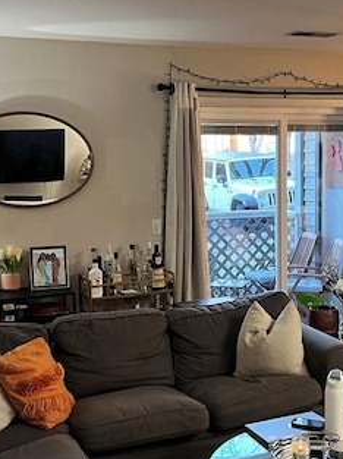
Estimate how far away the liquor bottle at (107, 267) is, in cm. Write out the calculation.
Edge pixels: (106, 246), (107, 295)
Real size ≈ 35.5 cm
Size in the image = √((107 − 106)² + (295 − 246)²) = 49 px
Focal length ≈ 700 px
Depth = focal length × real size / size in the image = 700 × 35.5 / 49 = 507.1 cm
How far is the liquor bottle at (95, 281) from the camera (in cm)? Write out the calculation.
Edge pixels: (94, 259), (97, 298)
Real size ≈ 28.2 cm
Size in the image = √((97 − 94)² + (298 − 259)²) = 39 px
Depth = focal length × real size / size in the image = 700 × 28.2 / 39 = 506.2 cm
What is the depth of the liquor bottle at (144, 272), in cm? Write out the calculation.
Edge pixels: (143, 249), (144, 290)
Real size ≈ 31.3 cm
Size in the image = √((144 − 143)² + (290 − 249)²) = 41 px
Depth = focal length × real size / size in the image = 700 × 31.3 / 41 = 534.4 cm
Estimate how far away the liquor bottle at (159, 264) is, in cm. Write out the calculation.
Edge pixels: (157, 244), (159, 289)
Real size ≈ 33.5 cm
Size in the image = √((159 − 157)² + (289 − 244)²) = 45 px
Depth = focal length × real size / size in the image = 700 × 33.5 / 45 = 521.1 cm
